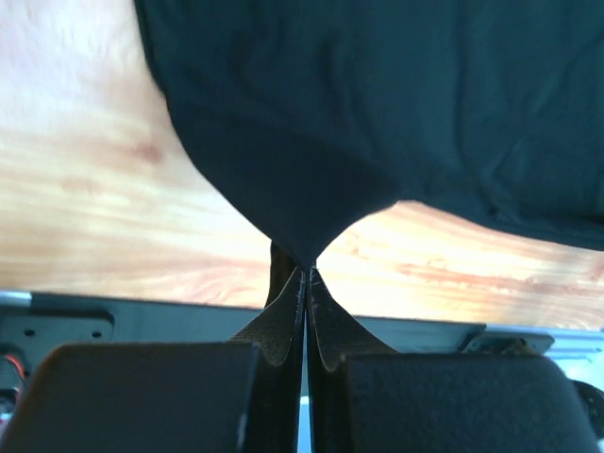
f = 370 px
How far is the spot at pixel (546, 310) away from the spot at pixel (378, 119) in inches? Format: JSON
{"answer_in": 17.3}
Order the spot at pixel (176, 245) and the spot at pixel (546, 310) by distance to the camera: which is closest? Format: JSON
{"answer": "spot at pixel (176, 245)"}
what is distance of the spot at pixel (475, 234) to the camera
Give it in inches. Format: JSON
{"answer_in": 14.8}
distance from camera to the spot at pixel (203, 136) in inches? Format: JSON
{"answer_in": 8.9}
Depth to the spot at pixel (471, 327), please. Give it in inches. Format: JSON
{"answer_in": 18.6}
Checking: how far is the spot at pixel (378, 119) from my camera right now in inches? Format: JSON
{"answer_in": 10.5}
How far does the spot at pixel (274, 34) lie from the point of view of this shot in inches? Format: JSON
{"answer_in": 8.3}
